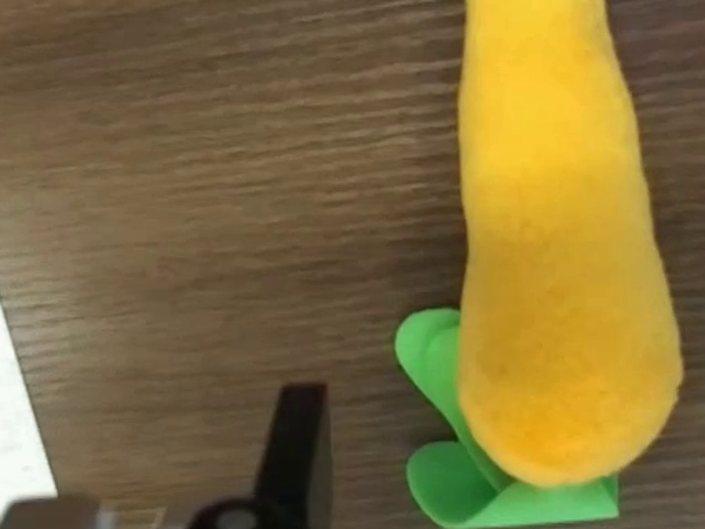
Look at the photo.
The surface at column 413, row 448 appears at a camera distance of 229 mm.
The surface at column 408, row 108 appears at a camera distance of 208 mm.
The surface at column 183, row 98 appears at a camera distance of 217 mm.
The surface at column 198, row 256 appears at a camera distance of 227 mm.
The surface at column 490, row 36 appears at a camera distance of 170 mm.
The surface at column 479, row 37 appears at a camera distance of 172 mm.
